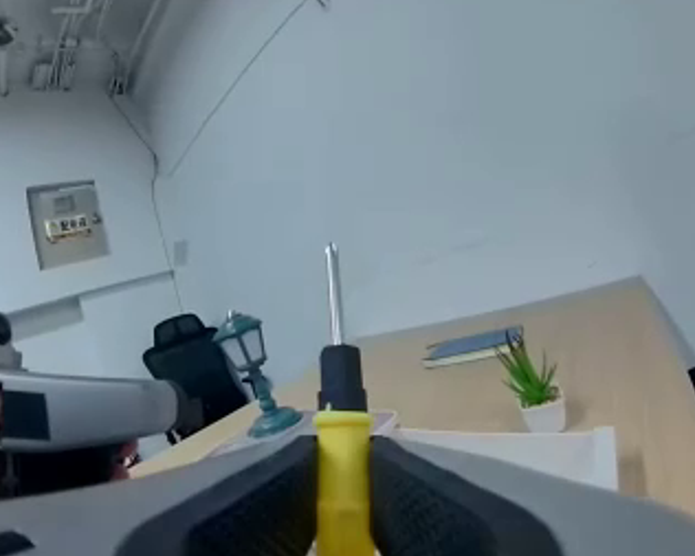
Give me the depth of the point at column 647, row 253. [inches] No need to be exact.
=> 27 inches
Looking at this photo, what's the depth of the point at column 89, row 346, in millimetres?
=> 1753 millimetres
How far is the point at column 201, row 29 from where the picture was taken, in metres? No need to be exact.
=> 1.57 metres
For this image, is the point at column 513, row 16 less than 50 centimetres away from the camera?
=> no
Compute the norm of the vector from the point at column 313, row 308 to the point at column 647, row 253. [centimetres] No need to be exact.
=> 124 centimetres
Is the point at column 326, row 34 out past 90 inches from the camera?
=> no
